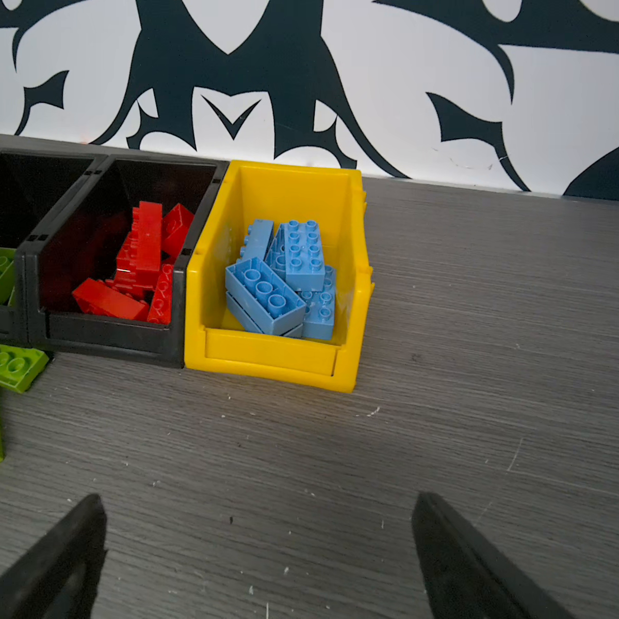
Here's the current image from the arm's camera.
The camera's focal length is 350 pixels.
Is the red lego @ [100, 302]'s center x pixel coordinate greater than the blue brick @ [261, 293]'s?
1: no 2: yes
1: no
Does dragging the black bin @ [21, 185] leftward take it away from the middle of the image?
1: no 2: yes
2: yes
